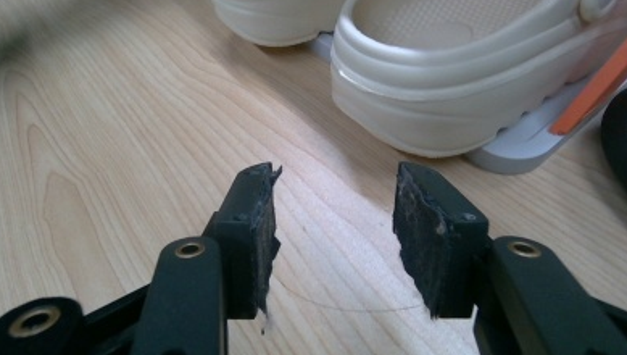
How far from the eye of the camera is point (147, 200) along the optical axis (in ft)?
0.634

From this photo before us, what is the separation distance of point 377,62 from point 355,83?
0.014m

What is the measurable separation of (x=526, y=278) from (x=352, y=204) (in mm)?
115

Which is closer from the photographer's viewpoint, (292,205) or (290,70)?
(292,205)

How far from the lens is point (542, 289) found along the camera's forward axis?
5.9 centimetres

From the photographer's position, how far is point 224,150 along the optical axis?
0.675 feet

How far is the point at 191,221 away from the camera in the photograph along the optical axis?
0.182 m

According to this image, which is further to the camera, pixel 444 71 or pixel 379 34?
pixel 379 34

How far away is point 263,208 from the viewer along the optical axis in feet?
0.267

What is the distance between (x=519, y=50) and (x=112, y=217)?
0.688ft

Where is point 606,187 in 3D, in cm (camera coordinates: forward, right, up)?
(16.1, 13.3, -0.5)

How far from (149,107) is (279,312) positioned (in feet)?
0.555

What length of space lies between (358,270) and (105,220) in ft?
0.458

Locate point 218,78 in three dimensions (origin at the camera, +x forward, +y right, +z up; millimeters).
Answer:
(244, -67, 70)

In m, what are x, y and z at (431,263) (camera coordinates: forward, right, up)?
(0.081, 0.027, -0.020)

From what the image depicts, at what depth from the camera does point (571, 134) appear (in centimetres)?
17.4

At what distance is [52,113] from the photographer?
0.250 m

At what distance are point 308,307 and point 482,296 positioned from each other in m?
0.091

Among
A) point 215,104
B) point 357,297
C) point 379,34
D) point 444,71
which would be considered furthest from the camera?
point 215,104

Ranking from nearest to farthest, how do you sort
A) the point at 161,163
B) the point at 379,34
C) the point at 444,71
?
1. the point at 444,71
2. the point at 379,34
3. the point at 161,163

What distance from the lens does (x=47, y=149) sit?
0.229m

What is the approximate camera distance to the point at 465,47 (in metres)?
0.126

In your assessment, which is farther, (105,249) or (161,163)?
(161,163)
